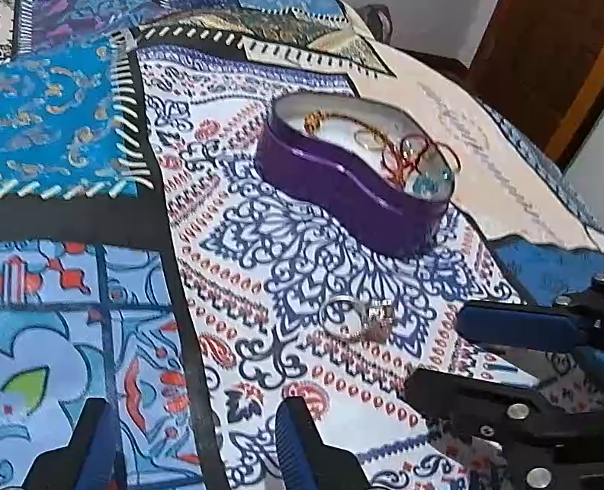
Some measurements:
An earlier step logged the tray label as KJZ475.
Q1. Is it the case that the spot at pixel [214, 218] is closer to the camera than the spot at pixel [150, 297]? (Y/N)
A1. N.

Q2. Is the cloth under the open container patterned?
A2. Yes, it is patterned.

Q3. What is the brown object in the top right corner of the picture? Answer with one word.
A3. Door

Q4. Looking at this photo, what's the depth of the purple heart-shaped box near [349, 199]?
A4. About 21.9 cm.

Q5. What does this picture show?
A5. Robot gripper fingers reach over a colorful patchwork cloth with an open purple box of jewelry and a silver-colored piece of jewelry lying in front of it.

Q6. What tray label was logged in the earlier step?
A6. The tray label logged was KJZ475.

